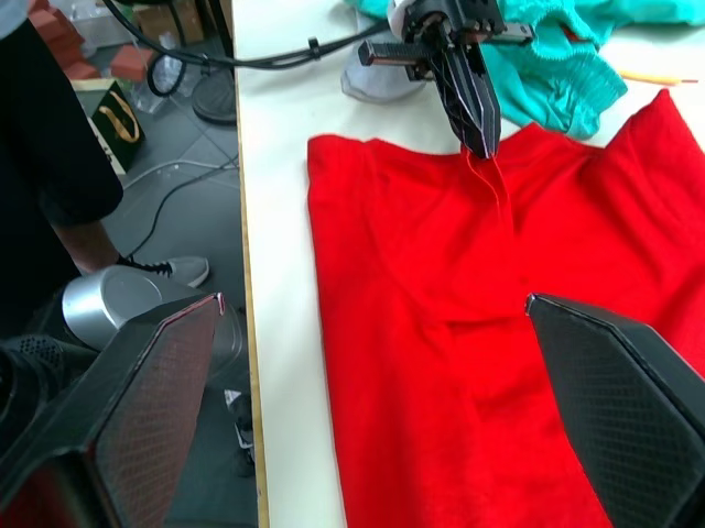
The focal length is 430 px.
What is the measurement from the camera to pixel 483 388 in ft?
0.717

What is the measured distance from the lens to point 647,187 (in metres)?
0.278

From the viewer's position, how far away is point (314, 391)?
223 mm

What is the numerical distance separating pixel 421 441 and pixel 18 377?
9.71 inches

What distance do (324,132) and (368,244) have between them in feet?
0.414

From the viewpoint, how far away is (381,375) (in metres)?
0.222

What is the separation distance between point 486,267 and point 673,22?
1.148 ft

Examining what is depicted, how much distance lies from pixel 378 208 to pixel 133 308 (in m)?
0.241

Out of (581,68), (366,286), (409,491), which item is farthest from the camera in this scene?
(581,68)

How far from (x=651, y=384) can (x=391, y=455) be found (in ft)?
0.518

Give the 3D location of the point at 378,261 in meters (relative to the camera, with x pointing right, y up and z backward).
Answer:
(0.016, -0.001, -0.263)

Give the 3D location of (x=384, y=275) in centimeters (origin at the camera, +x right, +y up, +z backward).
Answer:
(1.9, -0.9, -25.7)

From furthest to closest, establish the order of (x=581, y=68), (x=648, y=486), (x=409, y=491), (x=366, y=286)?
(x=581, y=68), (x=366, y=286), (x=409, y=491), (x=648, y=486)

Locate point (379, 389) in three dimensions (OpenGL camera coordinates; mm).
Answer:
(14, -66, -218)

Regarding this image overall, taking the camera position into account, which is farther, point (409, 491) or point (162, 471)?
point (409, 491)

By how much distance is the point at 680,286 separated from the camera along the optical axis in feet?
0.810

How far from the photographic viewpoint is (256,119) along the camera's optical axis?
35.9 centimetres

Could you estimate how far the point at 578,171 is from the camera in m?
0.310

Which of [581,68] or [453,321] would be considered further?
[581,68]

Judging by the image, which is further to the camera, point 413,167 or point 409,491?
point 413,167

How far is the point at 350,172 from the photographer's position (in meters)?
0.311

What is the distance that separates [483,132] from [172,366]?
0.802 ft

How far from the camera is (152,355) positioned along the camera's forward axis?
2.71 inches
